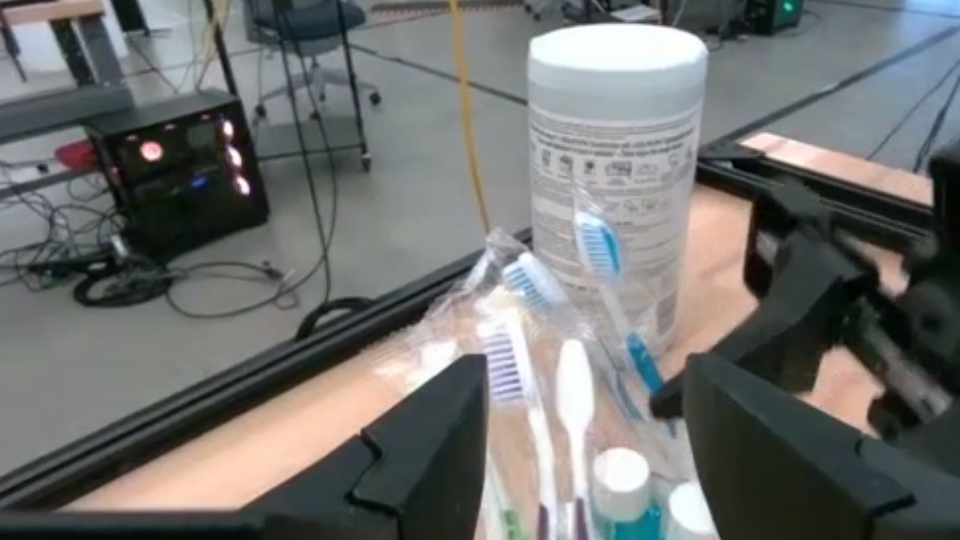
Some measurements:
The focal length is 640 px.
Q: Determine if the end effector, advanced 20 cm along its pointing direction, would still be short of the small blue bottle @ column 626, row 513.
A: Nope
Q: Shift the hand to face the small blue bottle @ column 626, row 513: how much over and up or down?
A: Right by 3 cm, down by 12 cm
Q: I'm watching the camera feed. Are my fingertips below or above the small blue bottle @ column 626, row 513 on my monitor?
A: Above
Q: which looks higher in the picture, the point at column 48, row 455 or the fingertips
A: The fingertips
